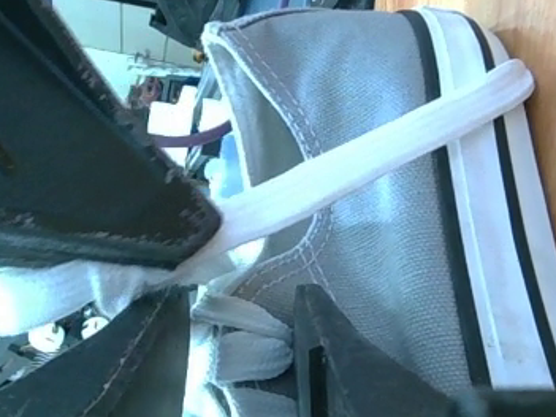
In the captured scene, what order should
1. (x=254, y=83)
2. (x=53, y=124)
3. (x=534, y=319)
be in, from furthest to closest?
(x=254, y=83), (x=534, y=319), (x=53, y=124)

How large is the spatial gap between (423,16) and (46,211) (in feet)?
0.38

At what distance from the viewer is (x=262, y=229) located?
0.421ft

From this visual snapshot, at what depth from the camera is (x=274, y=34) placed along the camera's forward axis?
6.73 inches

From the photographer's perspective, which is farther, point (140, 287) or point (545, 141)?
point (545, 141)

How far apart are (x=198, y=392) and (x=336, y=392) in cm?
7.1

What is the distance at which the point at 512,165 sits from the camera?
159 mm

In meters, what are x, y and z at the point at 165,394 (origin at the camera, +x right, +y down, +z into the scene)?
(-0.020, 0.032, 0.118)

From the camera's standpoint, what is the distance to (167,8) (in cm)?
85.1

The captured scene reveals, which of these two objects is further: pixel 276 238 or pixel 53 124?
pixel 276 238

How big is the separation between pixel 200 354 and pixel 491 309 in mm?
61

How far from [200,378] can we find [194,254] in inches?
1.43

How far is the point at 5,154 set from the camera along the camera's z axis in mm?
110

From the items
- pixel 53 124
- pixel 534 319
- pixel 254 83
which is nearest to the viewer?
pixel 53 124

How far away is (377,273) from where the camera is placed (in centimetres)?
14.9

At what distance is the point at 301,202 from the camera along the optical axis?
0.13 meters

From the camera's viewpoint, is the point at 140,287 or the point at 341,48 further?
the point at 341,48

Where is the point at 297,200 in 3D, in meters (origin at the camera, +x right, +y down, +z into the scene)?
(0.004, -0.002, 0.133)

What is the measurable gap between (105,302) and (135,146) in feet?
0.09

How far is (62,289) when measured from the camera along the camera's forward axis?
117mm

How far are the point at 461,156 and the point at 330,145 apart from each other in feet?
0.10

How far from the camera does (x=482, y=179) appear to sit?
15.5 cm

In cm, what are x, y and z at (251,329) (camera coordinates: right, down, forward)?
(-0.6, 2.5, 14.2)
